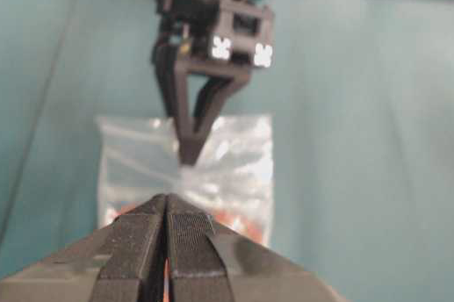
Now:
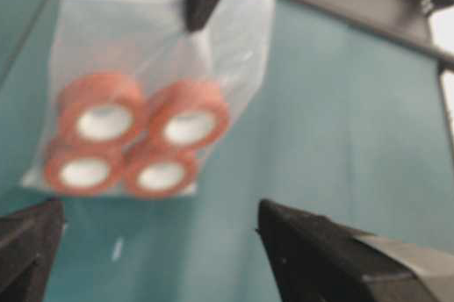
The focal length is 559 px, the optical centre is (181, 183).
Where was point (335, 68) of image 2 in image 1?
[359, 36]
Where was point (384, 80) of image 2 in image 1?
[415, 35]
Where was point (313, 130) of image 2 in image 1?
[349, 105]
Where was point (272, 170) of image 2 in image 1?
[313, 157]
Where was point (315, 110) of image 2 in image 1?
[347, 84]
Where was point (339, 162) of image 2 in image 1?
[383, 132]
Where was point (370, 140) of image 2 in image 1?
[413, 101]
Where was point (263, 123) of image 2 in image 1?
[294, 110]
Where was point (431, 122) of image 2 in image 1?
out of view
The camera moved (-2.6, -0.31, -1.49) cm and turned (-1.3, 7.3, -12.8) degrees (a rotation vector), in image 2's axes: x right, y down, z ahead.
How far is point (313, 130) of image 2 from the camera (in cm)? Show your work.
Match in image 1: (349, 105)
Lens distortion: small
Corrected for the turn = (349, 105) rotated by (1.3, -7.3, 12.8) degrees = (289, 125)
Disparity in x = 289 − 313 = -24 px
Pixels from centre = 289 − 181 = 108 px
Depth = (focal length × move right − pixels from centre × move ahead) / disparity = (559 × (-2.6) − 108 × (-1.49)) / (-24) = (-1453.4 − (-160.92)) / (-24) = -1292.48 / (-24) = 53.9 cm
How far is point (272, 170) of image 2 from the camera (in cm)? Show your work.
Match in image 1: (313, 157)
Lens distortion: small
Corrected for the turn = (313, 157) rotated by (1.3, -7.3, 12.8) degrees = (244, 167)
Disparity in x = 244 − 272 = -28 px
Pixels from centre = 244 − 181 = 63 px
Depth = (focal length × move right − pixels from centre × move ahead) / disparity = (559 × (-2.6) − 63 × (-1.49)) / (-28) = (-1453.4 − (-93.87)) / (-28) = -1359.53 / (-28) = 48.6 cm
